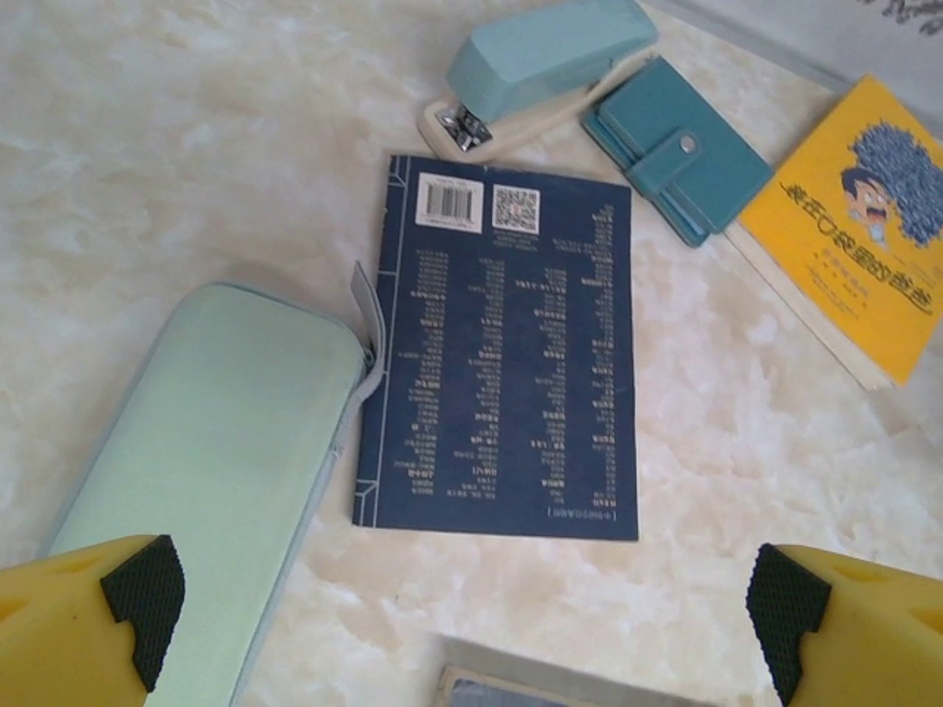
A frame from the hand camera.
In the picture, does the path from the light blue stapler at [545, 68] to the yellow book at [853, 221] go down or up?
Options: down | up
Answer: down
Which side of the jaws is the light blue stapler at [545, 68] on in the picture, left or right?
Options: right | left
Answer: right
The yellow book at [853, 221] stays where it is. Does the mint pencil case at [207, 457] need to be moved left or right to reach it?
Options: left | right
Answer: right
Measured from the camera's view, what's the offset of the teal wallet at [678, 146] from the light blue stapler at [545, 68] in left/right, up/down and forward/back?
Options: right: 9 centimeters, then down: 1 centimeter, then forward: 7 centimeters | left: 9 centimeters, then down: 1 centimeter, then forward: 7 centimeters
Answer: right: 9 centimeters, then down: 1 centimeter, then forward: 7 centimeters
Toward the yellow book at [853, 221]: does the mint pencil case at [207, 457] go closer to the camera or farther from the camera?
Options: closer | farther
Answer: farther
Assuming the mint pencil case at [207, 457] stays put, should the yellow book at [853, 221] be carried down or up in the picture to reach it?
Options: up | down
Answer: down
